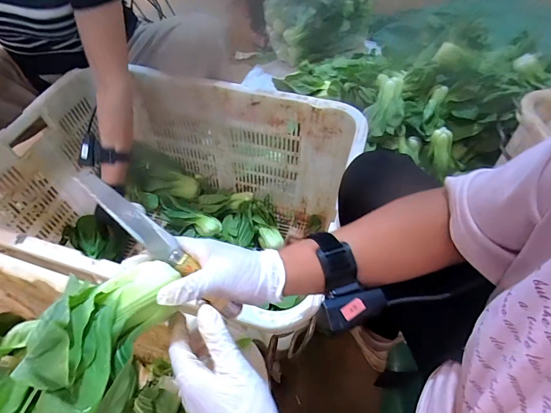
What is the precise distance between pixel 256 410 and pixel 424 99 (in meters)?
0.912

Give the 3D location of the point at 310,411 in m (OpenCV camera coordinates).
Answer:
(0.069, 0.414, 0.699)

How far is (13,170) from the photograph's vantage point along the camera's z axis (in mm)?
672

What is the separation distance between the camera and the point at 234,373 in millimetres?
268

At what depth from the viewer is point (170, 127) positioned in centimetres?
87.7

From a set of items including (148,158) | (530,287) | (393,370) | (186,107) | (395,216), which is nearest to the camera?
(530,287)

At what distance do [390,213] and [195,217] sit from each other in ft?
1.934

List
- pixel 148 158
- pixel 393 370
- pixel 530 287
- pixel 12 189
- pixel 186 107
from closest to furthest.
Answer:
pixel 530 287
pixel 393 370
pixel 12 189
pixel 186 107
pixel 148 158

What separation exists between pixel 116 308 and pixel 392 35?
1626mm

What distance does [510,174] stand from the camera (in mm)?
309

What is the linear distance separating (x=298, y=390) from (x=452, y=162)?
672 millimetres

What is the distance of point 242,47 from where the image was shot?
146.2 cm

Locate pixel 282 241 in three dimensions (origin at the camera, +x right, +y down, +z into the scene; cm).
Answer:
(1.6, 8.7, 85.7)

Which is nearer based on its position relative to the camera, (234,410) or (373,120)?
(234,410)

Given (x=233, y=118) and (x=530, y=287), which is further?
(x=233, y=118)

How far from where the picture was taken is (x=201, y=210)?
90.3 cm

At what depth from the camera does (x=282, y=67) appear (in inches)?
54.47

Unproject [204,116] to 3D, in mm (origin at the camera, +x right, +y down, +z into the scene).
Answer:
(-169, -212, 812)

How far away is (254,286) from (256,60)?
1.273 m

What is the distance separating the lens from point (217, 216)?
908mm

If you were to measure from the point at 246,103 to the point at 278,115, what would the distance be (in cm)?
7.2

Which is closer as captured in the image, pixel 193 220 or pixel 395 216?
pixel 395 216

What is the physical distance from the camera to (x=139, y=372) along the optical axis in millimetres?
670
